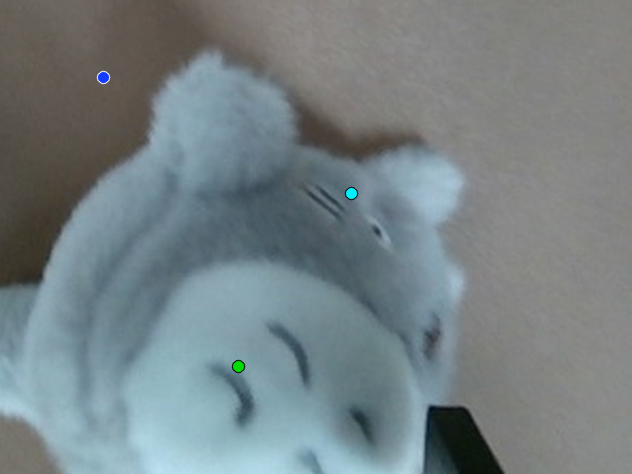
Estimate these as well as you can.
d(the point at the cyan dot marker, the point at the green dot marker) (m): 0.043
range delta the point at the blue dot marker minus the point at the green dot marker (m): 0.033
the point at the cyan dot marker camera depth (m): 0.165
